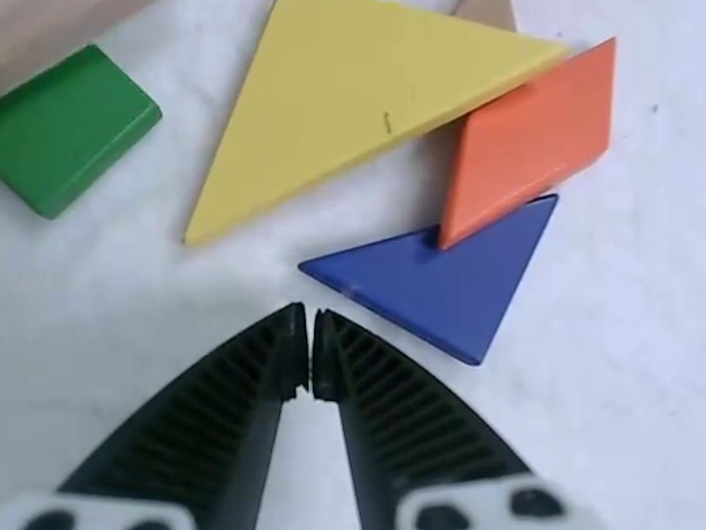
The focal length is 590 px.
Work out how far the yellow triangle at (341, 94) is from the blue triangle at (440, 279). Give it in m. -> Approx. 0.049 meters
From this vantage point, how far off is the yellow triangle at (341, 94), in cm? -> Approx. 13.6 centimeters
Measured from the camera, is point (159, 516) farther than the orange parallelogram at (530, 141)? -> No
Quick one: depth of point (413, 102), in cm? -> Approx. 13.6 centimeters
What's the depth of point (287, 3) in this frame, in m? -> Approx. 0.137 meters
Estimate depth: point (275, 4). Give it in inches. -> Approx. 5.4 inches
